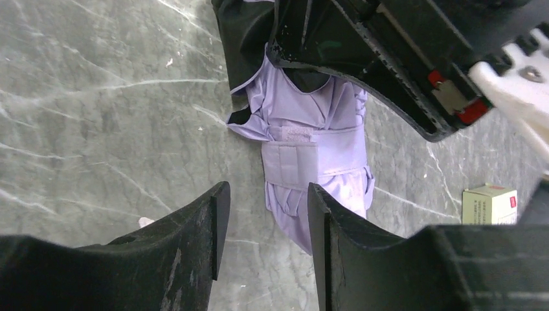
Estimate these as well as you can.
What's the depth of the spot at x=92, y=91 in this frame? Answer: ~159 mm
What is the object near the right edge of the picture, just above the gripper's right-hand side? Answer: It is a small, pale yellowish box.
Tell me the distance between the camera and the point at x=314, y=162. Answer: ~167 mm
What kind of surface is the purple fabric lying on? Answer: A grey, marble-patterned surface
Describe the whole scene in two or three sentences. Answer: A black two-fingered gripper reaches in from the bottom over a grey surface with pale marble-like veins. A crumpled light purple cloth lies in the middle, and black and white machinery with a red detail extends in from the top right. A small pale box sits off to the right.
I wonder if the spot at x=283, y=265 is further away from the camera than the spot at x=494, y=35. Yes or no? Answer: yes
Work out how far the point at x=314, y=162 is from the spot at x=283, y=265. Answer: ~104 mm
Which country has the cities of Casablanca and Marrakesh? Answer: Morocco
